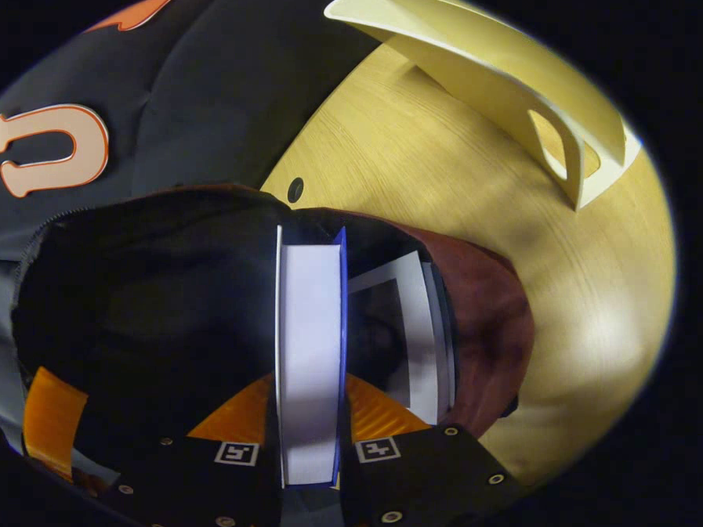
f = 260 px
**How far does point [342, 383] lie from the point of view of this shot in inches? Tell me briefly.**
Roughly 4.5 inches from the viewpoint.

**Report the point-to-point distance between point [342, 383] and point [335, 196]. Give it in inches. Tell me briefly.**
Approximately 12.8 inches.

**What's the camera's distance to point [404, 207] in inches? Tell me briefly.**
11.3 inches, roughly.

**depth of point [288, 163]
Give it in inches. Tell me briefly.**
I'd say 19.8 inches.

**Check whether point [259, 149] lies at a greater depth than point [335, 196]. Reply YES or NO.**
YES

**From the viewpoint of this shot, is point [288, 359] under 9 inches away? Reply YES or NO.**
YES

**So how far away from us is point [454, 209] in this picture in inches? Tell me briefly.**
Approximately 9.4 inches.

**How far is point [288, 359] away from point [259, 149] in inches? Tell me briefly.**
19.9 inches or so.

